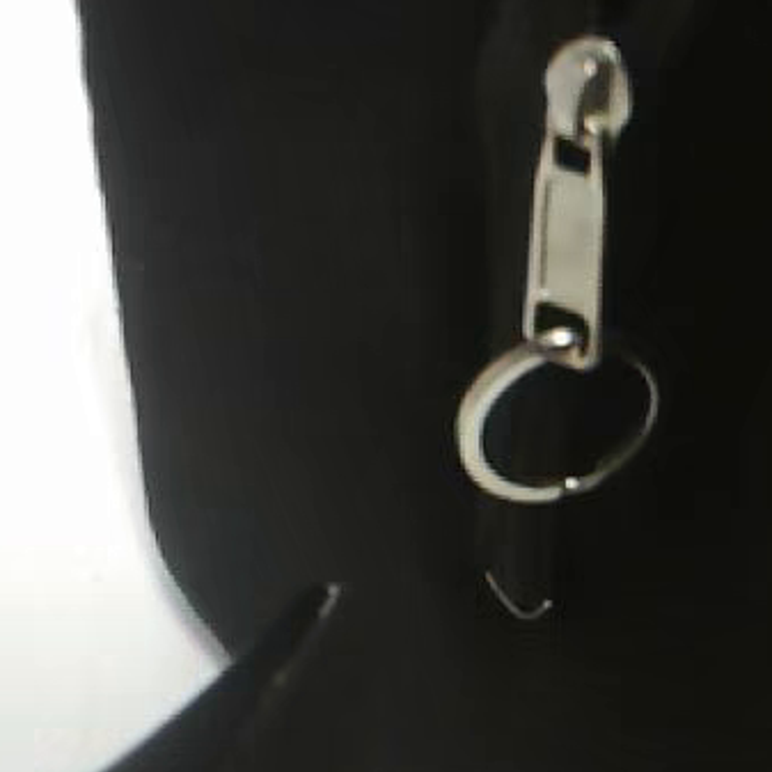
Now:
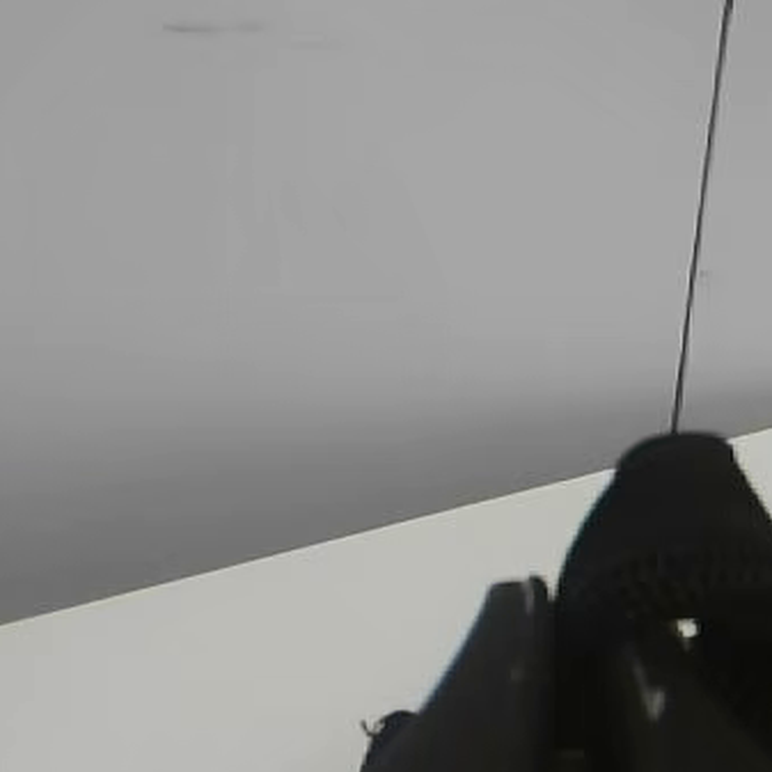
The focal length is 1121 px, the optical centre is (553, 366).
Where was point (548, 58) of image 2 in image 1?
out of view
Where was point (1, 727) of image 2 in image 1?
out of view
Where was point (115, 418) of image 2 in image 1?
out of view
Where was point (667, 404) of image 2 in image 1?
out of view
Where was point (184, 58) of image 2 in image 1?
out of view
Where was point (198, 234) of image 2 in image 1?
out of view
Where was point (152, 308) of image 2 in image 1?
out of view
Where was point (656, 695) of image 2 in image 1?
on the gripper
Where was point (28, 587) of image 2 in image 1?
out of view
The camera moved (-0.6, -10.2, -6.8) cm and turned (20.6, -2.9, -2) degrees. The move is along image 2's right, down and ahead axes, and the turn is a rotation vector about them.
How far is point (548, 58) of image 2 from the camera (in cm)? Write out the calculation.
In image 1: out of view, so can't triangulate
Estimated depth ≈ 52.9 cm
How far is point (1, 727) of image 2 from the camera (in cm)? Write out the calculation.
In image 1: out of view, so can't triangulate
Estimated depth ≈ 40.8 cm
